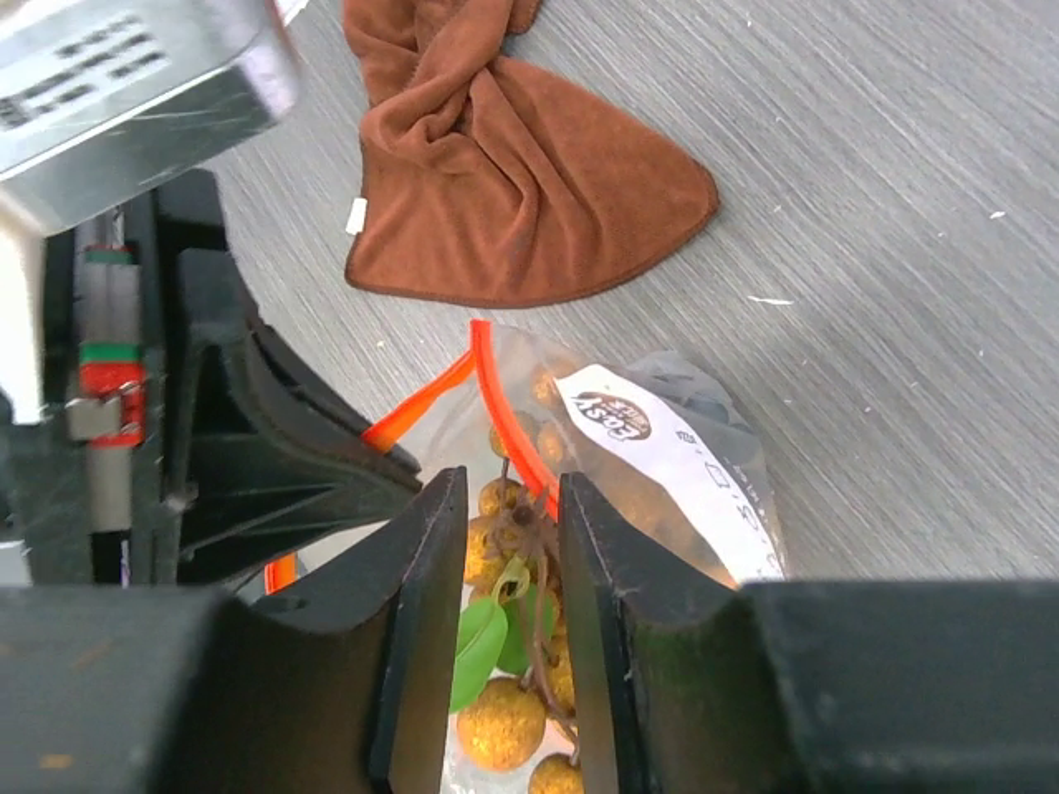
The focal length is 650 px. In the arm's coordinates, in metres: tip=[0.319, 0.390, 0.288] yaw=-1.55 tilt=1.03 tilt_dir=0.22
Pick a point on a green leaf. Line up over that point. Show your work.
Green leaf: pixel (483, 621)
Spot straight below the gripper: (544, 482)
Gap right in the image ≈ -0.023 m
Gap up in the image ≈ -0.041 m
Image right, in the arm's axes = (cos(yaw), sin(yaw)) = (cos(-1.55), sin(-1.55)) = (0.021, -1.000)
Image up, in the arm's axes = (-sin(yaw), cos(yaw)) = (1.000, 0.021)
Move = gap right · image right + gap up · image up = -0.023 · (0.021, -1.000) + (-0.041) · (1.000, 0.021) = (-0.041, 0.022) m
New position = tip + move = (0.319, 0.390) + (-0.041, 0.022) = (0.278, 0.412) m
Distance to move = √((-0.041)² + 0.022²) = 0.047 m
Lined up before the move (within 0.02 m)? 0.047 ≥ 0.02, so no
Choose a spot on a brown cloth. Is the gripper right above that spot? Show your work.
Brown cloth: pixel (517, 191)
Spot straight below the gripper: (544, 482)
Gap right in the image ≈ -0.087 m
Gap up in the image ≈ 0.198 m
Image right, in the arm's axes = (cos(yaw), sin(yaw)) = (cos(-1.55), sin(-1.55)) = (0.021, -1.000)
Image up, in the arm's axes = (-sin(yaw), cos(yaw)) = (1.000, 0.021)
Move = gap right · image right + gap up · image up = -0.087 · (0.021, -1.000) + 0.198 · (1.000, 0.021) = (0.196, 0.091) m
New position = tip + move = (0.319, 0.390) + (0.196, 0.091) = (0.515, 0.481) m
Distance to move = √(0.196² + 0.091²) = 0.216 m
Lined up (within 0.02 m)? 0.216 ≥ 0.02, so no
